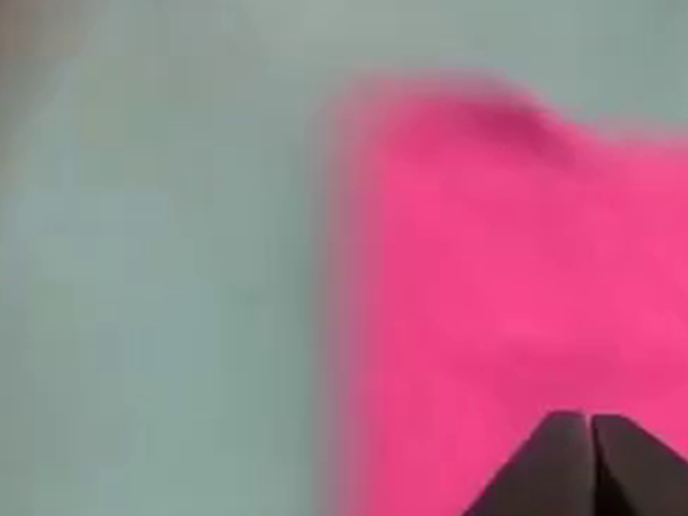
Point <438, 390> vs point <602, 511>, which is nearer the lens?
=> Of point <602, 511> and point <438, 390>, the one nearer the lens is point <602, 511>.
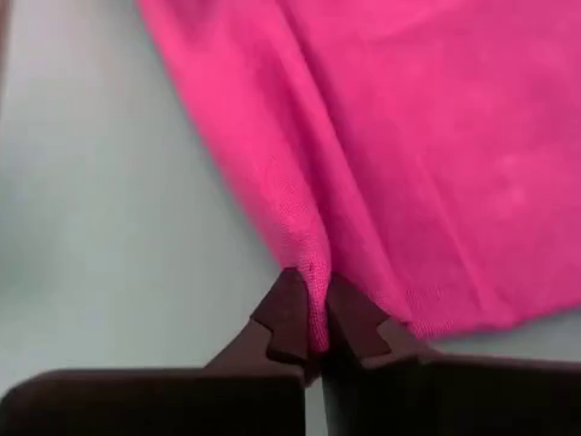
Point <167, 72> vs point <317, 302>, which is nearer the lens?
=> Of point <317, 302> and point <167, 72>, the one nearer the lens is point <317, 302>.
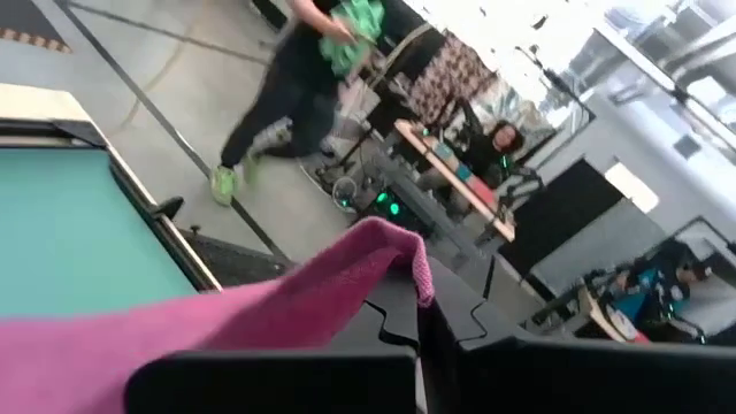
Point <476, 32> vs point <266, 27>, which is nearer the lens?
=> Of point <266, 27> and point <476, 32>, the one nearer the lens is point <476, 32>.
